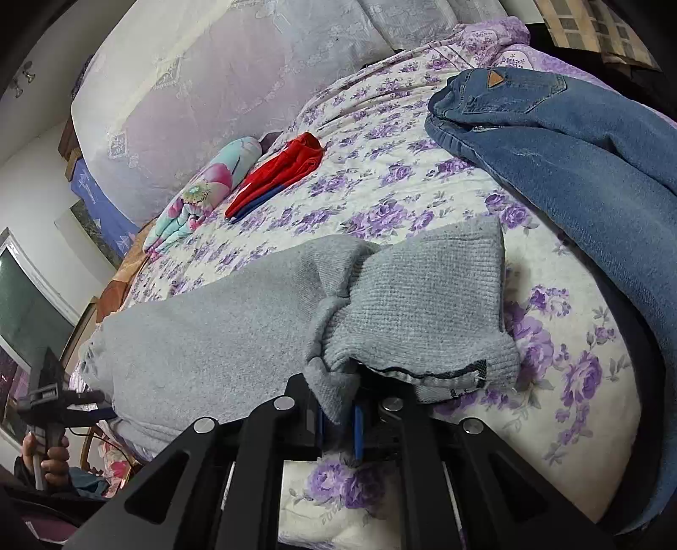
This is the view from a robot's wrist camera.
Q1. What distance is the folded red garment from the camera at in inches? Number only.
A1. 17.3

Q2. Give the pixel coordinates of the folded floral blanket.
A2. (x=203, y=193)

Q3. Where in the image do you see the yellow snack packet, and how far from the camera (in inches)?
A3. no yellow snack packet visible

